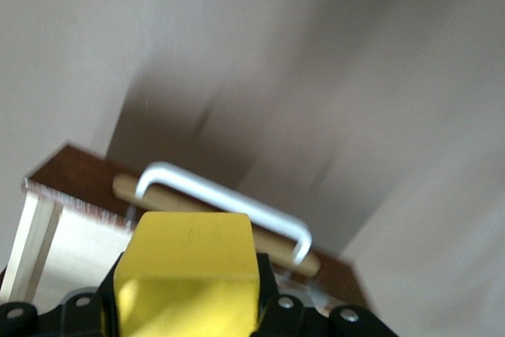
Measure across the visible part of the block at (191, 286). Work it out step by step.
Physical size ≈ 5.3 cm
Edge pixels: (112, 286), (259, 286)
Size in pixels = 259 − 112 = 147 px
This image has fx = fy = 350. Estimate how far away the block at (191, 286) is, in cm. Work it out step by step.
Depth = focal length × physical size ÷ size in pixels = 350 × 5.3 ÷ 147 = 12.6 cm
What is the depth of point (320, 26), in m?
0.370
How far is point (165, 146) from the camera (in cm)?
44.5
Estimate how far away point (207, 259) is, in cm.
13.5
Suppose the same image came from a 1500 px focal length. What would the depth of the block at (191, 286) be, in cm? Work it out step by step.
Depth = focal length × physical size ÷ size in pixels = 1500 × 5.3 ÷ 147 = 54.1 cm
